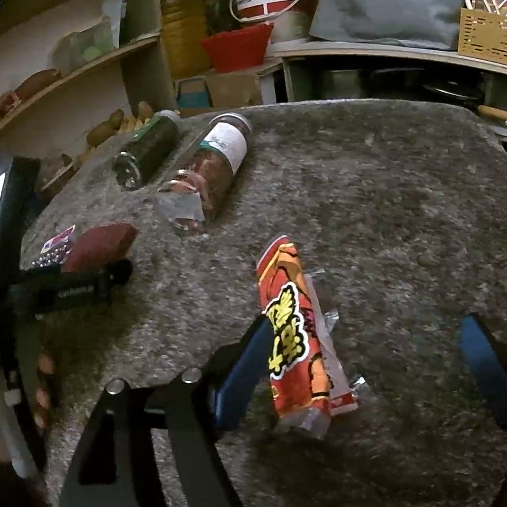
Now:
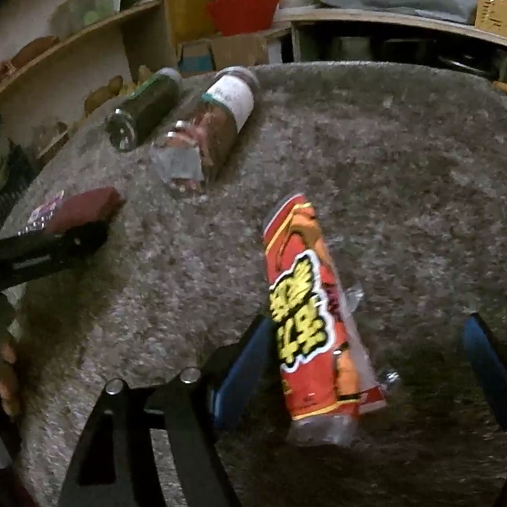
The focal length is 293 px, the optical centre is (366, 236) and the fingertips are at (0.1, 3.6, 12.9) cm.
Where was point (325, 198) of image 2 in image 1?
[309, 235]
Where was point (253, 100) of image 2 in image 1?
[247, 144]
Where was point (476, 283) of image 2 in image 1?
[439, 304]
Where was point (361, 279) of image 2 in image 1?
[337, 304]
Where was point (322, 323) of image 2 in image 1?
[300, 338]
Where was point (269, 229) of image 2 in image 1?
[261, 264]
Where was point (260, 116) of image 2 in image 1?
[253, 159]
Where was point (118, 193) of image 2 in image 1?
[134, 229]
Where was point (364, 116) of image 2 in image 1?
[346, 155]
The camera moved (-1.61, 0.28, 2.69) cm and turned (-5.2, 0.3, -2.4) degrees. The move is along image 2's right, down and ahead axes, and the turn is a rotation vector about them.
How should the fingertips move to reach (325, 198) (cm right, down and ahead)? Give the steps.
In image 1: (309, 235)
Lens distortion: small
Corrected for the turn = (309, 235) rotated by (5.2, -0.3, 2.4) degrees = (308, 206)
Shift in x = 308 - 325 = -17 px
Pixels from centre = 308 - 366 = -58 px
Depth = (focal length × move right - pixels from centre × move ahead) / shift = (293 × (-1.61) - (-58) × 2.69) / (-17) = (-471.73 - (-156.02)) / (-17) = -315.71 / (-17) = 18.6 cm
Right of the camera = (x - centre x) × depth / focal length = (325 - 366) × 18.6 / 293 = -2.6 cm
Down from the camera = (y - centre y) × depth / focal length = (198 - 236) × 18.6 / 293 = -2.4 cm
Offset = (right, down, depth) - fingertips = (-2.6, -2.4, 18.6) - (0.1, 3.6, 12.9) = (-2.7, -6.0, 5.7) cm
Would closing now pinch that exact spot? no
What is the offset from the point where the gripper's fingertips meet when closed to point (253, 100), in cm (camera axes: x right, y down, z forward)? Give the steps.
In image 1: (247, 144)
Lens distortion: too large to triangulate
Estimated depth ≈ 25.1 cm
Right of the camera ≈ -11.1 cm
Down from the camera ≈ -13.5 cm
Offset = (right, down, depth) - fingertips = (-11.1, -13.5, 25.1) - (0.1, 3.6, 12.9) = (-11.2, -17.1, 12.2) cm
Would closing now pinch that exact spot? no
